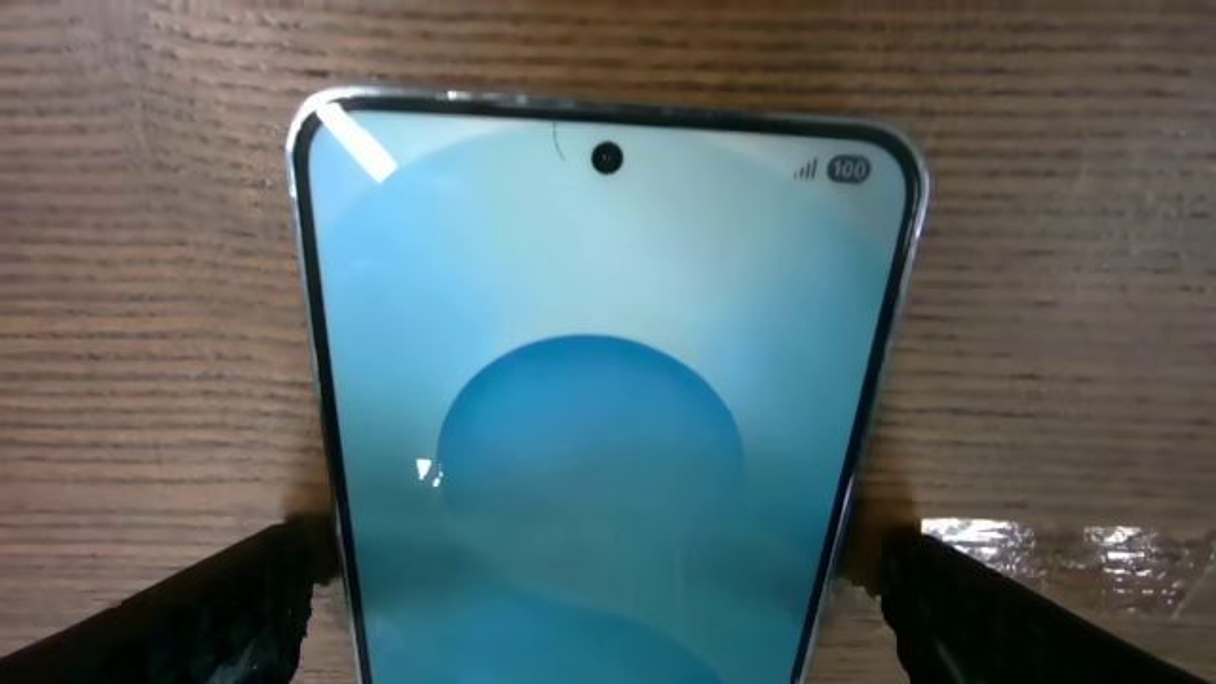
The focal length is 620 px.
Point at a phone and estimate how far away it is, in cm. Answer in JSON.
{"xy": [605, 274], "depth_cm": 7.6}
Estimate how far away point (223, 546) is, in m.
0.099
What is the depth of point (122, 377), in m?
0.088
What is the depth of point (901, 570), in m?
0.095
